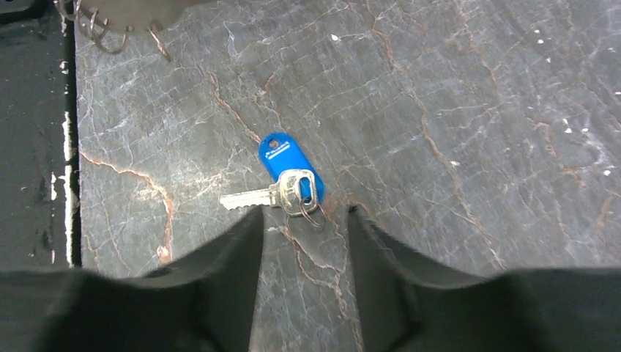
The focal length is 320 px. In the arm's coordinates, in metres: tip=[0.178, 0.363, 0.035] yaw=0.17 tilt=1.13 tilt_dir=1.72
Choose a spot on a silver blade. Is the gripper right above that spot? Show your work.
Silver blade: pixel (251, 198)
Going straight down, the gripper lands at: (304, 218)
Offset right in the image: about -0.030 m
Offset up in the image: about 0.011 m
Image right, in the arm's axes = (cos(yaw), sin(yaw)) = (cos(0.17), sin(0.17)) = (0.986, 0.169)
Image up, in the arm's axes = (-sin(yaw), cos(yaw)) = (-0.169, 0.986)
Move = offset right * image right + offset up * image up = -0.030 * (0.986, 0.169) + 0.011 * (-0.169, 0.986) = (-0.031, 0.006) m
Target = tip + move = (0.178, 0.363) + (-0.031, 0.006) = (0.147, 0.369) m
Length of the move = sqrt((-0.031)^2 + 0.006^2) = 0.032 m
Lined up (within 0.02 m)? 0.032 >= 0.02, so no
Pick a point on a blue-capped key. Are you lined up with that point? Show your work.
Blue-capped key: pixel (281, 154)
Going straight down, the gripper lands at: (304, 218)
Offset right in the image: about -0.013 m
Offset up in the image: about 0.035 m
Image right, in the arm's axes = (cos(yaw), sin(yaw)) = (cos(0.17), sin(0.17)) = (0.986, 0.169)
Image up, in the arm's axes = (-sin(yaw), cos(yaw)) = (-0.169, 0.986)
Move = offset right * image right + offset up * image up = -0.013 * (0.986, 0.169) + 0.035 * (-0.169, 0.986) = (-0.019, 0.032) m
Target = tip + move = (0.178, 0.363) + (-0.019, 0.032) = (0.159, 0.395) m
Length of the move = sqrt((-0.019)^2 + 0.032^2) = 0.037 m
Lined up (within 0.02 m)? 0.037 >= 0.02, so no
